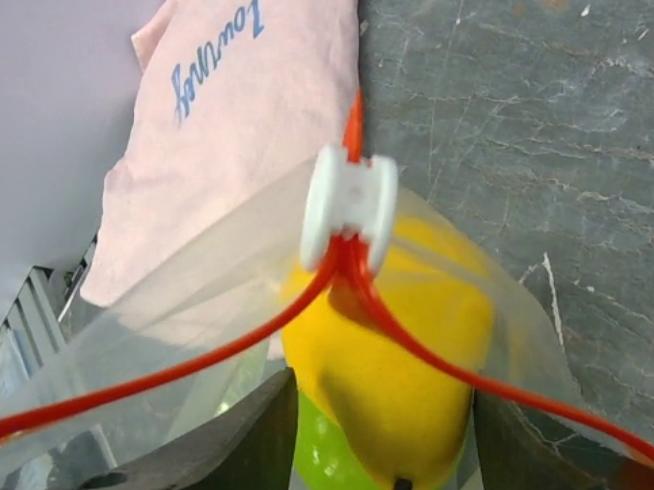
aim check on the white slider, tolerance 3 cm
(Y/N)
N
Along the approach direction, how far must the gripper still advance to reach the white slider? (Unit: centimeters)
0.9 cm
